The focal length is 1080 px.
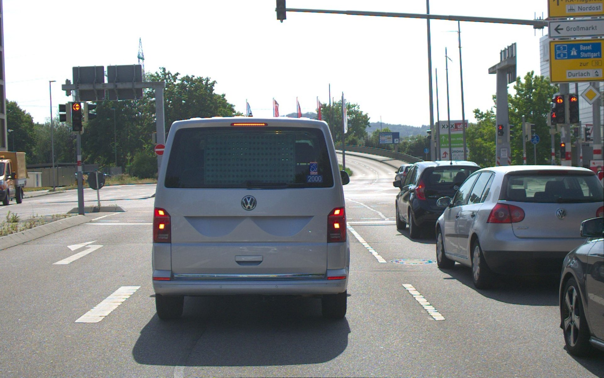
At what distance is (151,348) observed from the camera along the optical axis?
29.6 feet

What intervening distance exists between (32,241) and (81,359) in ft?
40.5

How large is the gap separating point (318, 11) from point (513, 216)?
1897 centimetres

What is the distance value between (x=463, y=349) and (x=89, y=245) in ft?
39.4

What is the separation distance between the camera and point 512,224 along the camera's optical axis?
12459mm

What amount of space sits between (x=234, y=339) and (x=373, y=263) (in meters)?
7.01

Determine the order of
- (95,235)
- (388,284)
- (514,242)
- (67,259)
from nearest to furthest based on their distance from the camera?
(514,242) < (388,284) < (67,259) < (95,235)

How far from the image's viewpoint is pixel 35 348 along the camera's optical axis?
8.95 m

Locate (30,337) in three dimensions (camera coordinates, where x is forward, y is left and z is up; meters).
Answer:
(9.65, 2.41, -1.35)

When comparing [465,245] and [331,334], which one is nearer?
[331,334]

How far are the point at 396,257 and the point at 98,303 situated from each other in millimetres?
6879

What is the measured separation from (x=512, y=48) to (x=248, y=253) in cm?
4440

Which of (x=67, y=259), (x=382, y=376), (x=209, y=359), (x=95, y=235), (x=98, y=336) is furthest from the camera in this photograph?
(x=95, y=235)

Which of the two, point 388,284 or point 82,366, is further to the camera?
point 388,284

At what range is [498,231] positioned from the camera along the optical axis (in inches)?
493

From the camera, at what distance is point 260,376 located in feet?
25.6

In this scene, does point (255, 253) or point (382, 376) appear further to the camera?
point (255, 253)

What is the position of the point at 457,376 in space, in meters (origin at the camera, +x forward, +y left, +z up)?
(7.87, -1.15, -1.39)

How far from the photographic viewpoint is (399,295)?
12.4 metres

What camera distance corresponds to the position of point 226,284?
971 cm

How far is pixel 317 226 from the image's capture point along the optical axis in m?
9.79

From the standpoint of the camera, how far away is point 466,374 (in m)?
7.83

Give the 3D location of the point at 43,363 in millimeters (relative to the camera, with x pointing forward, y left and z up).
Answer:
(8271, 1969, -1359)
